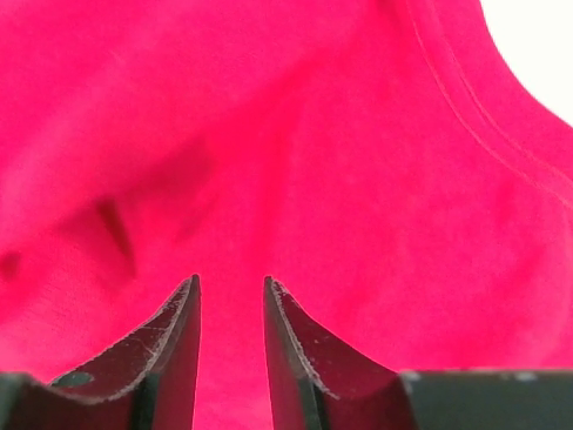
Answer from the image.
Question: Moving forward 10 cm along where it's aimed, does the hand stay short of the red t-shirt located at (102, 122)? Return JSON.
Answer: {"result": false}

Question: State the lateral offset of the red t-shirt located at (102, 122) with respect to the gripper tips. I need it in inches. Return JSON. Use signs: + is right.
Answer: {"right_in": -1.8}

